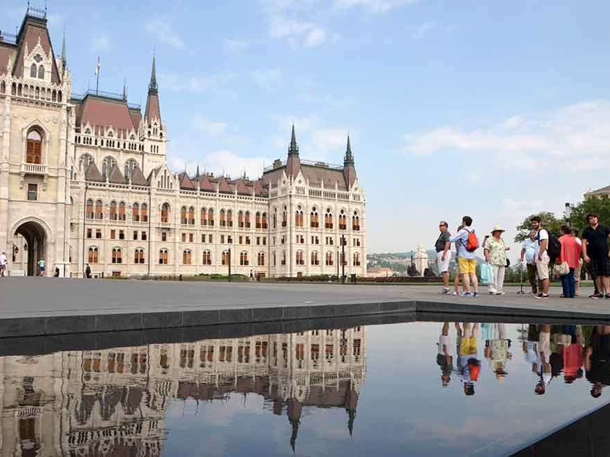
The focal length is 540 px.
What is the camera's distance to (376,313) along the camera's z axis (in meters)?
10.0

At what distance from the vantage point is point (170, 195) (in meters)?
70.8

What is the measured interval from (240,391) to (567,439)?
2.12 m

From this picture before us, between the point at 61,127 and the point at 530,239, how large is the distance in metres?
35.3

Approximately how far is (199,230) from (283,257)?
1297 cm

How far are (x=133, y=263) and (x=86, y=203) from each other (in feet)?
30.1

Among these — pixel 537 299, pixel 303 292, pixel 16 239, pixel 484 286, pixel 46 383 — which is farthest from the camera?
pixel 16 239

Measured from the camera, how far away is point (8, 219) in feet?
121

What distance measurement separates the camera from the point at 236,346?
231 inches

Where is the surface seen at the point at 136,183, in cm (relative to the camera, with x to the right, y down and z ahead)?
(-2171, -582, 6906)

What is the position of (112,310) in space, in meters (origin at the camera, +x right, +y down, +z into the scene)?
(-2.77, 1.18, 7.72)

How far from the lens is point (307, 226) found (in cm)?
7925

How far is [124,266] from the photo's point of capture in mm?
66004

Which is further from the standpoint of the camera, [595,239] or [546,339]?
[595,239]

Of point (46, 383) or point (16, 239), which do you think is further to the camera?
point (16, 239)

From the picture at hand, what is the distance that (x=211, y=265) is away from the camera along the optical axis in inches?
2907

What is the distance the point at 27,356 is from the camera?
518 cm

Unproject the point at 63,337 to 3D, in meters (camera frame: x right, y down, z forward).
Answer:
(-2.97, 1.34, 6.60)

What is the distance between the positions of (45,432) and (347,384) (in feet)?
6.74

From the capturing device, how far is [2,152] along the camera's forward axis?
36901 mm

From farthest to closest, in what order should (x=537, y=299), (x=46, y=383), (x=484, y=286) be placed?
(x=484, y=286) > (x=537, y=299) > (x=46, y=383)

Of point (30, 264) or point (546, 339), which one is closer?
point (546, 339)

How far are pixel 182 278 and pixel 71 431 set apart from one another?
5148 centimetres
